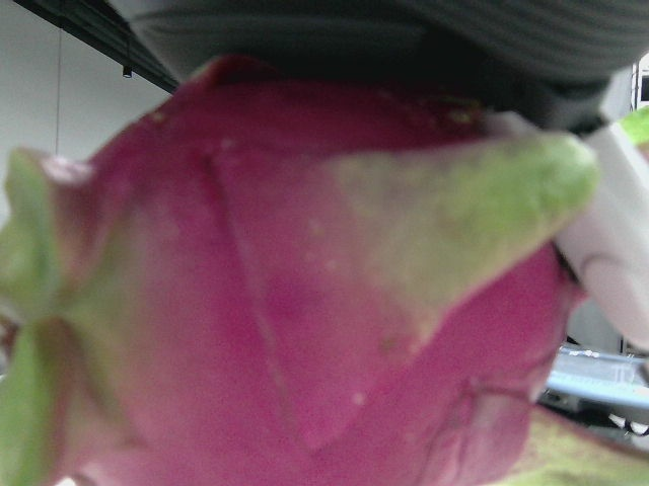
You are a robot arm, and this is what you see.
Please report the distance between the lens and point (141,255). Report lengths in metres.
Point (141,255) sits about 0.067m away.

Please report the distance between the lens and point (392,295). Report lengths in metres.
Point (392,295) sits about 0.070m away.

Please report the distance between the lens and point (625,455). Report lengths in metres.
Point (625,455) sits about 0.089m away.

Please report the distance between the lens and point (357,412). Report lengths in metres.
Point (357,412) sits about 0.070m away.

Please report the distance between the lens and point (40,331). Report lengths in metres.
Point (40,331) sits about 0.067m away.

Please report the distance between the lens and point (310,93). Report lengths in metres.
Point (310,93) sits about 0.074m away.

